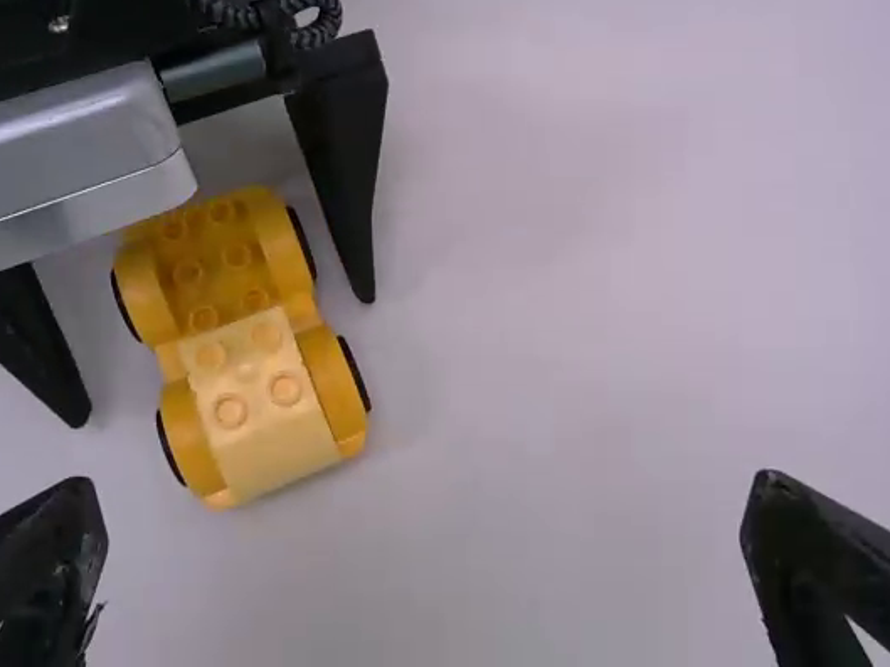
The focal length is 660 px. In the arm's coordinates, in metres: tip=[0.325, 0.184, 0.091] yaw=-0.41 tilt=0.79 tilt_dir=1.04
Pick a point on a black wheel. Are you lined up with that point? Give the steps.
Black wheel: at (357, 376)
Going straight down, the gripper lands at: (381, 504)
Gap right in the picture ≈ -0.010 m
Gap up in the picture ≈ 0.039 m
Picture right, in the arm's axes = (cos(yaw), sin(yaw)) = (cos(-0.41), sin(-0.41)) = (0.917, -0.399)
Picture up, in the arm's axes = (-sin(yaw), cos(yaw)) = (0.399, 0.917)
Move = gap right × picture right + gap up × picture up = -0.010 × (0.917, -0.399) + 0.039 × (0.399, 0.917) = (0.006, 0.040) m
Goal = tip + move = (0.325, 0.184) + (0.006, 0.040) = (0.331, 0.224) m
Distance to move = √(0.006² + 0.040²) = 0.040 m
Lined up (within 0.02 m)? 0.040 ≥ 0.02, so no
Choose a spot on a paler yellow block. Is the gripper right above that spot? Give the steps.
Paler yellow block: at (263, 396)
Going straight down, the gripper lands at: (381, 504)
Gap right in the picture ≈ -0.036 m
Gap up in the picture ≈ 0.029 m
Picture right, in the arm's axes = (cos(yaw), sin(yaw)) = (cos(-0.41), sin(-0.41)) = (0.917, -0.399)
Picture up, in the arm's axes = (-sin(yaw), cos(yaw)) = (0.399, 0.917)
Move = gap right × picture right + gap up × picture up = -0.036 × (0.917, -0.399) + 0.029 × (0.399, 0.917) = (-0.021, 0.041) m
Goal = tip + move = (0.325, 0.184) + (-0.021, 0.041) = (0.304, 0.225) m
Distance to move = √((-0.021)² + 0.041²) = 0.046 m
Lined up (within 0.02 m)? 0.046 ≥ 0.02, so no
